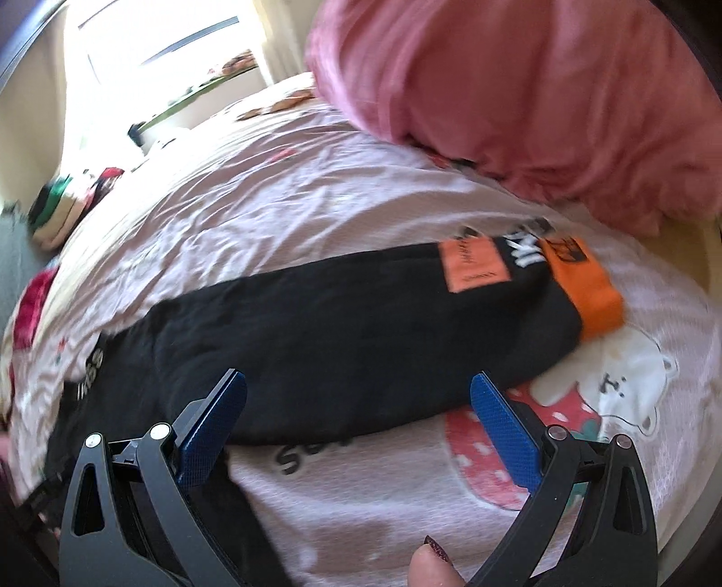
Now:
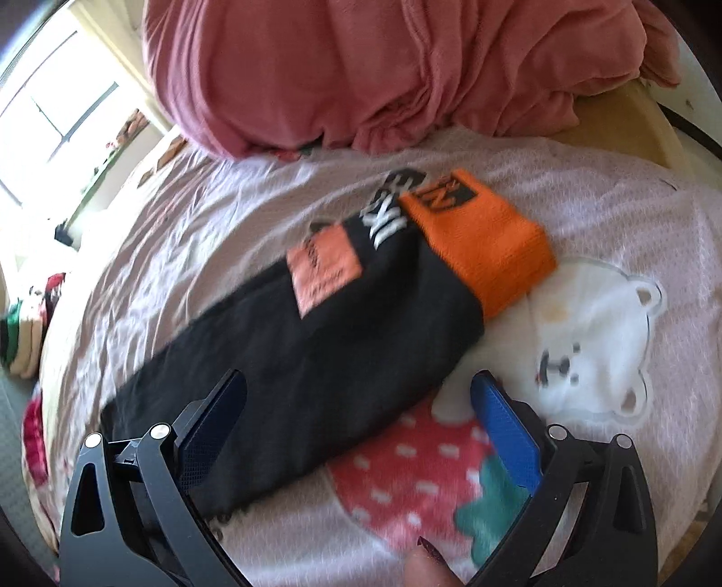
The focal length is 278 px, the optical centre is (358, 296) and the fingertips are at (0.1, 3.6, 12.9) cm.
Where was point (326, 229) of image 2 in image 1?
[478, 237]
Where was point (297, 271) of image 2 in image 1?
[450, 258]
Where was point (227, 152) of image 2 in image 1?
[388, 132]
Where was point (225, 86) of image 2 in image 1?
[425, 82]
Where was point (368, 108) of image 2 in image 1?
[531, 162]
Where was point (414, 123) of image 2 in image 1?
[556, 189]
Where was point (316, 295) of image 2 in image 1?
[467, 282]
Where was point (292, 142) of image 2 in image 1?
[457, 155]
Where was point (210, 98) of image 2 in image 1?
[407, 84]
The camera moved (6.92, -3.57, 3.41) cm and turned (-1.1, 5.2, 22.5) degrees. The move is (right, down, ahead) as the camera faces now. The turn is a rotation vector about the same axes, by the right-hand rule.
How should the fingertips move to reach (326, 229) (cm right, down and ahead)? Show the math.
Match in image 1: (478, 237)
Lens distortion: too large to triangulate
Estimated depth ≈ 16.9 cm
Right of the camera = (x - centre x) × depth / focal length = (326 - 358) × 16.9 / 278 = -1.9 cm
Down from the camera = (y - centre y) × depth / focal length = (229 - 296) × 16.9 / 278 = -4.1 cm
Offset = (right, down, depth) - fingertips = (-1.9, -4.1, 16.9) - (0.1, 3.6, 12.9) = (-2.0, -7.7, 4.0) cm
Would the fingertips close on that exact spot? no
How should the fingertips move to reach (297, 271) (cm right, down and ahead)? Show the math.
Match in image 1: (450, 258)
Lens distortion: small
Corrected for the turn = (450, 258) rotated by (1.1, -5.2, -22.5) degrees = (402, 227)
Parallax in x = 402 - 297 = 105 px
Pixels from centre = 402 - 358 = 44 px
Depth = (focal length × move right - pixels from centre × move ahead) / parallax = (278 × 6.92 - 44 × 3.41) / 105 = (1923.76 - 150.04) / 105 = 1773.72 / 105 = 16.9 cm
Right of the camera = (x - centre x) × depth / focal length = (297 - 358) × 16.9 / 278 = -3.7 cm
Down from the camera = (y - centre y) × depth / focal length = (271 - 296) × 16.9 / 278 = -1.5 cm
Offset = (right, down, depth) - fingertips = (-3.7, -1.5, 16.9) - (0.1, 3.6, 12.9) = (-3.8, -5.1, 4.0) cm
Would the fingertips close on that exact spot? no
